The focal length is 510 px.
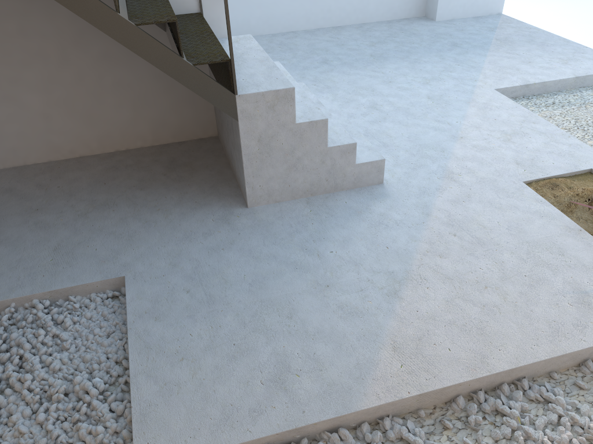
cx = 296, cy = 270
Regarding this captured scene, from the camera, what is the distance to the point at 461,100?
452 cm

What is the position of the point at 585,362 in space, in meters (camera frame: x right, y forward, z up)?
(1.31, 2.32, -0.42)

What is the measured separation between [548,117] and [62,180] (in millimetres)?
3998

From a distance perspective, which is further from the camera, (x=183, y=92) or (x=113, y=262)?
(x=183, y=92)

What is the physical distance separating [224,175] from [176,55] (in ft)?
3.62

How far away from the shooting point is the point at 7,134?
367 cm

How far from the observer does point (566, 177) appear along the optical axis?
3.48 m

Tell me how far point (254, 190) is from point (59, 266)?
47.8 inches

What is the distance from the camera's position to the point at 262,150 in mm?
3051

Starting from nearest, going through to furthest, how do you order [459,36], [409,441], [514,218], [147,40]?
[409,441] < [147,40] < [514,218] < [459,36]

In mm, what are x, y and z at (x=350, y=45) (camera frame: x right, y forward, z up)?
(624, 5892, 2596)

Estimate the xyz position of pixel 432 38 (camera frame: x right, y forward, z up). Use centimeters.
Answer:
(159, 600, 272)

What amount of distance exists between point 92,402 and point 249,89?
1821 mm

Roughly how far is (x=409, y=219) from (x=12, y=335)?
88.8 inches

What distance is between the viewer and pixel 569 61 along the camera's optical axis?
5.22 meters

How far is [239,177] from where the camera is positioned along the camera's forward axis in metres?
3.36

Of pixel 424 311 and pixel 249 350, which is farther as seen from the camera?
pixel 424 311

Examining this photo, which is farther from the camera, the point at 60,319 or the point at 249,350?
the point at 60,319

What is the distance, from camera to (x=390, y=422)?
83.4 inches

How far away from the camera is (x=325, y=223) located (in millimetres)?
3107

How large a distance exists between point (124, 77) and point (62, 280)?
169 centimetres

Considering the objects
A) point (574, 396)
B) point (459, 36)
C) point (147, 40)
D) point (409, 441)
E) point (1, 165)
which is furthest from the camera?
point (459, 36)

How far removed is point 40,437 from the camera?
211cm
